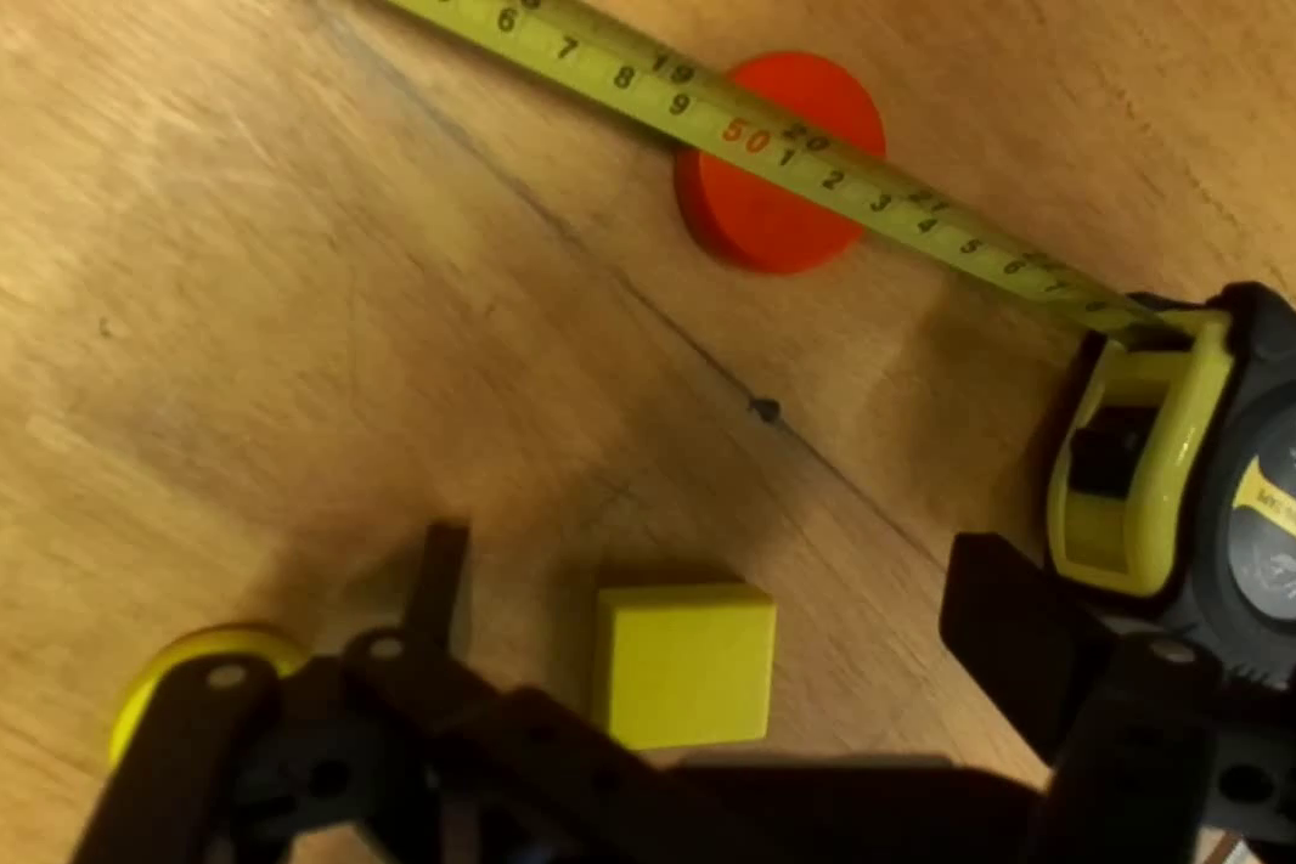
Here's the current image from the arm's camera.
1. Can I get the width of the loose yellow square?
3 cm
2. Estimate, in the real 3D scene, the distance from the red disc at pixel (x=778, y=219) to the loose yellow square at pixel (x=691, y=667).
8 cm
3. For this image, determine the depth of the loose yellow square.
16 cm
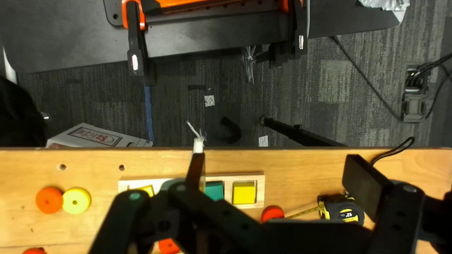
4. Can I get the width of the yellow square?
4 cm
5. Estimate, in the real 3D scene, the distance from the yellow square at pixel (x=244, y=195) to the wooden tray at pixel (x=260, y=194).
3 cm
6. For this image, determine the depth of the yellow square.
39 cm
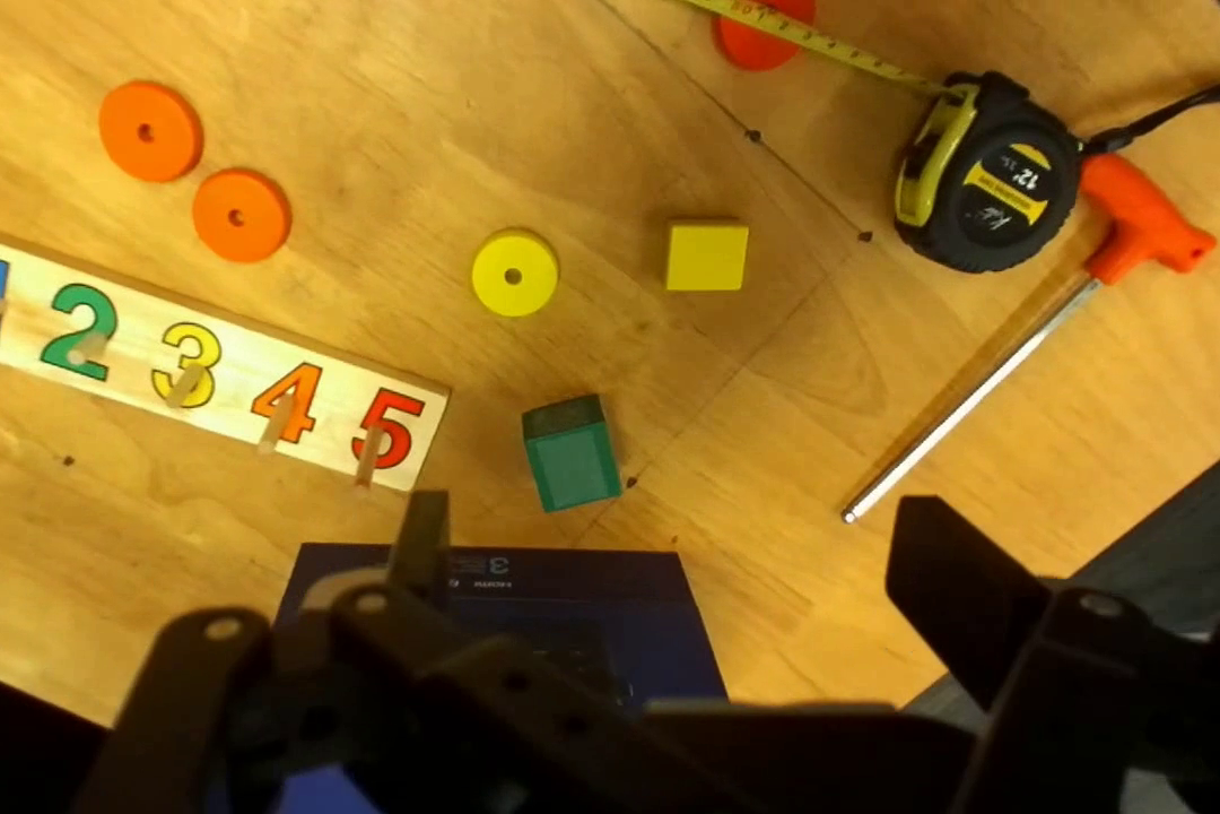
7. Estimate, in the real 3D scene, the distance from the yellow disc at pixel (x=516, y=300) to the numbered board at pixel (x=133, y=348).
17 cm
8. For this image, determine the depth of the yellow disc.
35 cm
